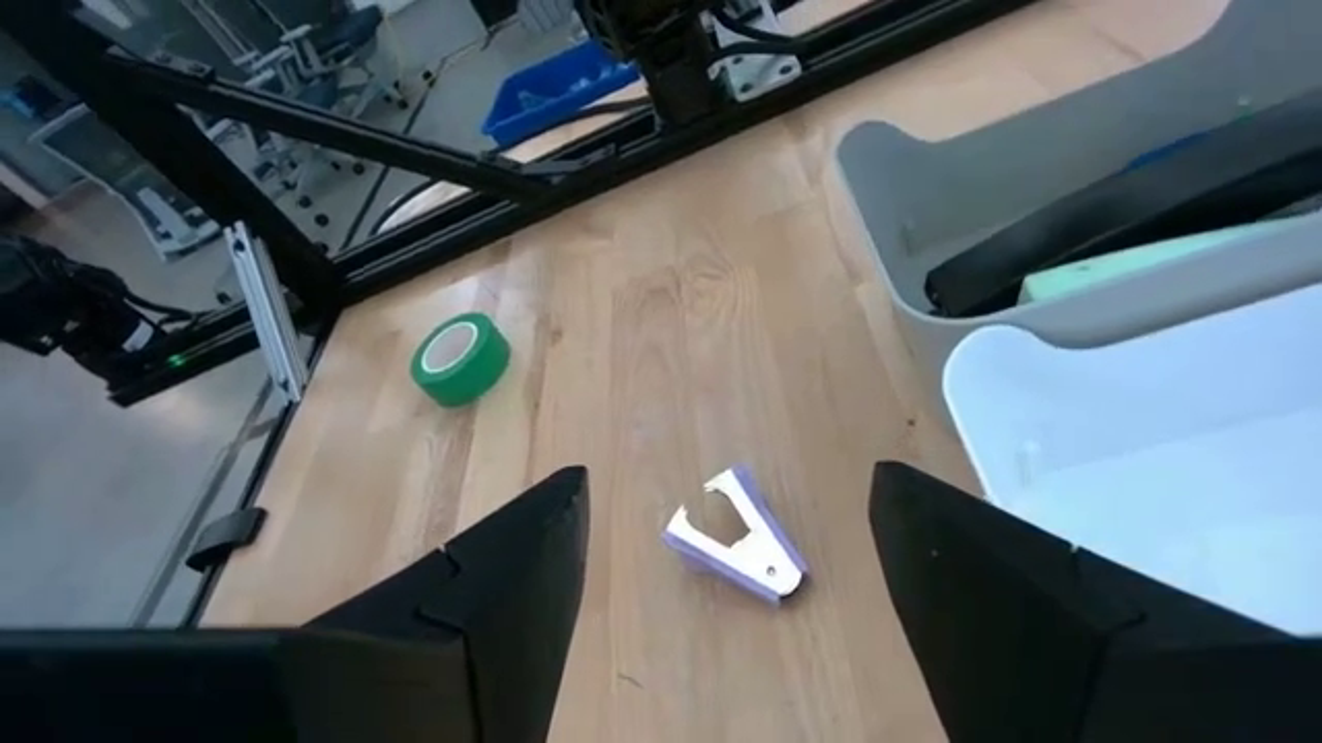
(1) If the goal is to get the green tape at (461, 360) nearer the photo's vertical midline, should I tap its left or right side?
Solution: Left
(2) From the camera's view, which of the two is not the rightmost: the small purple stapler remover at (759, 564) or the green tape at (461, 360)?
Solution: The green tape
